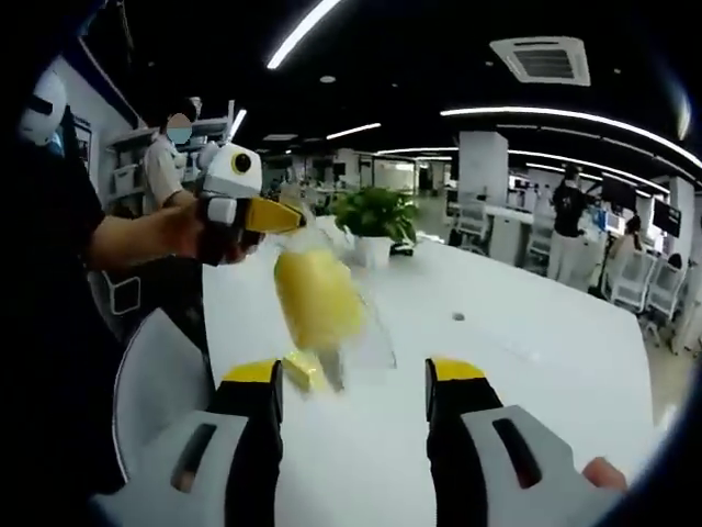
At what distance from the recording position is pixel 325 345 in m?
0.145

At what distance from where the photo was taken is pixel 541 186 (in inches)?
161.24

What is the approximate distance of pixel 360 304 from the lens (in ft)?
0.511

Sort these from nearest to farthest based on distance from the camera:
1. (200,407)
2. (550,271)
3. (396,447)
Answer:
(396,447) → (200,407) → (550,271)

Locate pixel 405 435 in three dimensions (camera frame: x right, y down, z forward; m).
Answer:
(0.081, 0.270, 0.275)

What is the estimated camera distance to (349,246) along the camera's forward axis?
1192mm

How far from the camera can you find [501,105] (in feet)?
8.455

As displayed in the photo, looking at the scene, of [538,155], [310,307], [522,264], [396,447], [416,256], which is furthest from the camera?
[538,155]

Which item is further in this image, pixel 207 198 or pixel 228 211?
pixel 207 198

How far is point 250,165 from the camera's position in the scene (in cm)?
23.7

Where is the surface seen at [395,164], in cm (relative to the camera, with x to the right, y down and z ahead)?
(105.9, -237.4, 536.8)

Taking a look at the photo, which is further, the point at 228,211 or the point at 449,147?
the point at 449,147

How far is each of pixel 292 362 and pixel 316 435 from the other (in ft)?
0.482

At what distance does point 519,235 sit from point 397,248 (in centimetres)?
243.6

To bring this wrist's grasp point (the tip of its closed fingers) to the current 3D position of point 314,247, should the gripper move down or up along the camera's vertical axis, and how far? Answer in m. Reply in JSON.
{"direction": "up", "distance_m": 0.064}

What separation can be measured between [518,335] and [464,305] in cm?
19.7

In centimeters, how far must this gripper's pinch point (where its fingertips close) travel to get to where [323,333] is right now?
3.6

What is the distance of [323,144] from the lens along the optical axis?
5367 millimetres

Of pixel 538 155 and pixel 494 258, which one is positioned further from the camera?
pixel 538 155

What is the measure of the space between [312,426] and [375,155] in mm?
5864

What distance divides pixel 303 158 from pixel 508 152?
5.338m

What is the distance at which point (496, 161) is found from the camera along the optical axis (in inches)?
165.33

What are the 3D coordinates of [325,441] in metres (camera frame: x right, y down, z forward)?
(-0.041, 0.274, 0.268)

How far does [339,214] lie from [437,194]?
16.979 feet

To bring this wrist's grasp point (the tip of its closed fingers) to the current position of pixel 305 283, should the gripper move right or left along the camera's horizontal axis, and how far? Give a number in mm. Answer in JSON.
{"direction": "left", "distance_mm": 42}

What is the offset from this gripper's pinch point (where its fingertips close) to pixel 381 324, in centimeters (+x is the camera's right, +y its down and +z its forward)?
(6.0, 10.8, 43.9)

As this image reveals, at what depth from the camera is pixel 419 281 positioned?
797 mm
